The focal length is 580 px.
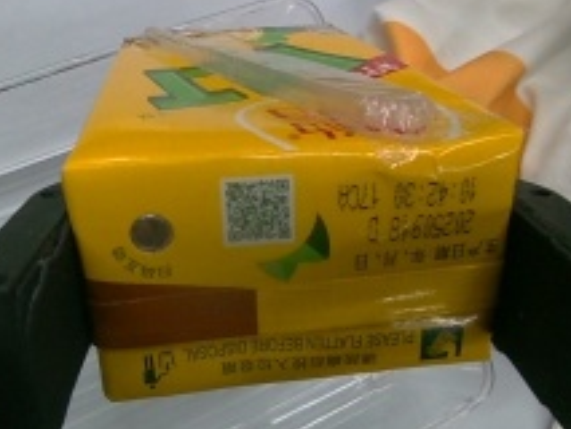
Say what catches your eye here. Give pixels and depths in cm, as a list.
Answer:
- yellow drink carton [288,218]: 8.1 cm

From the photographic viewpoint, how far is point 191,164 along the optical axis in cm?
7.6

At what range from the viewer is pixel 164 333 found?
0.283ft

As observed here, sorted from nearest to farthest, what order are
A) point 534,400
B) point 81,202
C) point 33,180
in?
point 81,202, point 33,180, point 534,400

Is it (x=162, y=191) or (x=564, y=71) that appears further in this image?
(x=564, y=71)

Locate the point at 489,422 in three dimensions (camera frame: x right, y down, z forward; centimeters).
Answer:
(9.4, 9.6, 28.6)

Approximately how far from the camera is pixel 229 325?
0.087 meters

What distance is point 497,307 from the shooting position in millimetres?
94

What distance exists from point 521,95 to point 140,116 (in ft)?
0.709

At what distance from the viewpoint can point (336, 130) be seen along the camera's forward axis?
8.5 cm

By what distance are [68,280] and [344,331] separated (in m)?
0.041

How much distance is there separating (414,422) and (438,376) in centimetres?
2.4

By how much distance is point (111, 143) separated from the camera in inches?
3.08

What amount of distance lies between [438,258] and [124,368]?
4.9 cm

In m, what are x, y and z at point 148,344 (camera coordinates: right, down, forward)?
(-0.021, 0.019, 0.087)

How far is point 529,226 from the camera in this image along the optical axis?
0.282 ft

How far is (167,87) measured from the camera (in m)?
0.106

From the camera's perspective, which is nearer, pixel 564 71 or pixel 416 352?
pixel 416 352
